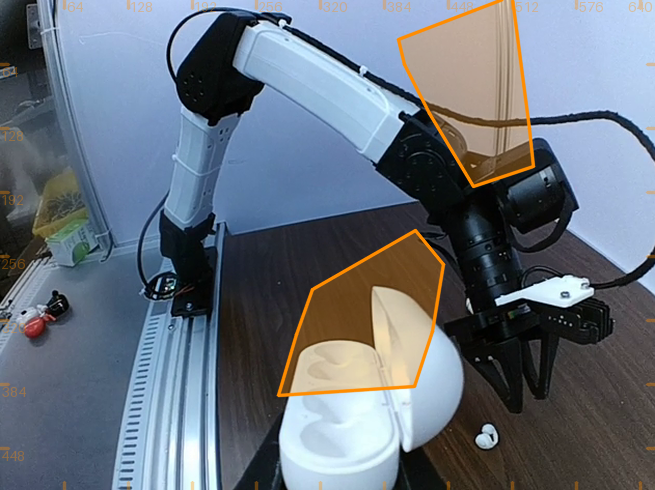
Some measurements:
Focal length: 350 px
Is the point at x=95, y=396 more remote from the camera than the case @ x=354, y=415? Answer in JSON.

{"estimate": true}

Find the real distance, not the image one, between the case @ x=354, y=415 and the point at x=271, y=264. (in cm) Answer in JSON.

{"estimate_cm": 57.1}

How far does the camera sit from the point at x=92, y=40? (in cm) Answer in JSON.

{"estimate_cm": 51.6}

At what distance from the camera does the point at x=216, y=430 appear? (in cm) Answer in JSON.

{"estimate_cm": 35.1}

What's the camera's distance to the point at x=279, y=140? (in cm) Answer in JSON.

{"estimate_cm": 72.9}

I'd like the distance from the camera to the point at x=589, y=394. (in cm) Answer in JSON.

{"estimate_cm": 31.6}

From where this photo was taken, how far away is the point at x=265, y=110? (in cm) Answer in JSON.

{"estimate_cm": 69.0}

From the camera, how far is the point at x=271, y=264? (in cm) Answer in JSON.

{"estimate_cm": 63.2}

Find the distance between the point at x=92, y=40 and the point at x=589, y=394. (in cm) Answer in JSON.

{"estimate_cm": 101.2}

